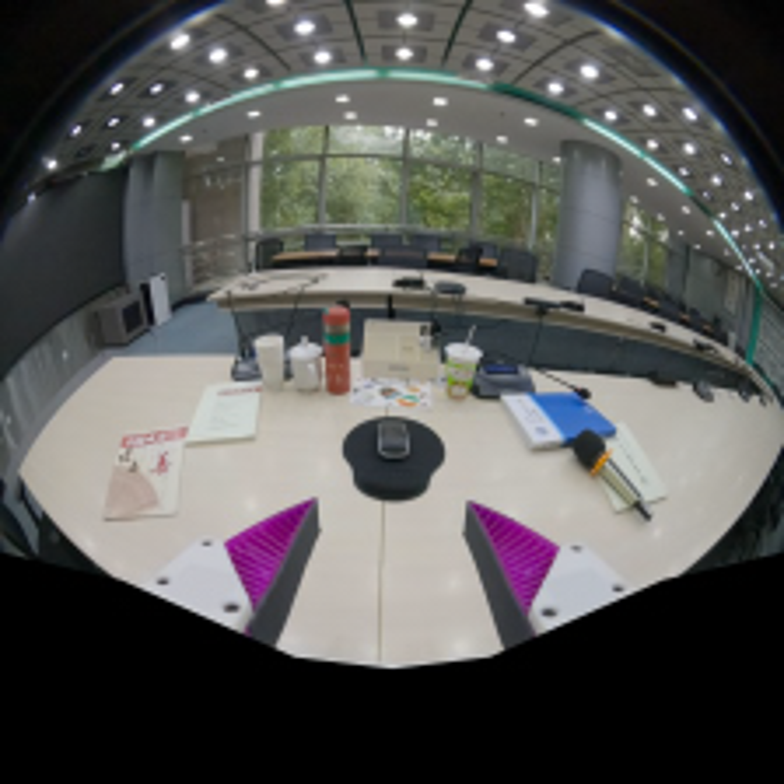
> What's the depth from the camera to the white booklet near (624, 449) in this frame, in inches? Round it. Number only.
24
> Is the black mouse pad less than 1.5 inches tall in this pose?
Yep
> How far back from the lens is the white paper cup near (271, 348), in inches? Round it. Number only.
29
